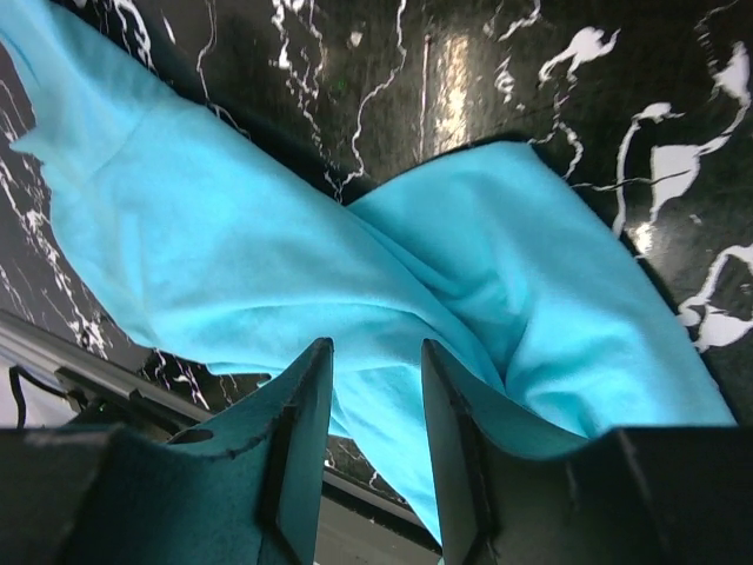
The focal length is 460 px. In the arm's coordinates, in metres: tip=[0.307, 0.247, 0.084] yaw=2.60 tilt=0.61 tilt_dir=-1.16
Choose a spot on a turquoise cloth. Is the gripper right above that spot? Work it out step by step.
Turquoise cloth: at (220, 261)
Going straight down, the gripper lands at: (450, 266)
Gap right in the image ~ -0.109 m
Gap up in the image ~ -0.012 m
Image right, in the arm's axes = (cos(yaw), sin(yaw)) = (cos(2.60), sin(2.60)) = (-0.857, 0.516)
Image up, in the arm's axes = (-sin(yaw), cos(yaw)) = (-0.516, -0.857)
Move = gap right * image right + gap up * image up = -0.109 * (-0.857, 0.516) + (-0.012) * (-0.516, -0.857) = (0.100, -0.046) m
Goal = tip + move = (0.307, 0.247) + (0.100, -0.046) = (0.407, 0.201) m
Distance to move = sqrt(0.100**2 + (-0.046)**2) = 0.110 m
Lined up (within 0.02 m)? 0.110 >= 0.02, so no
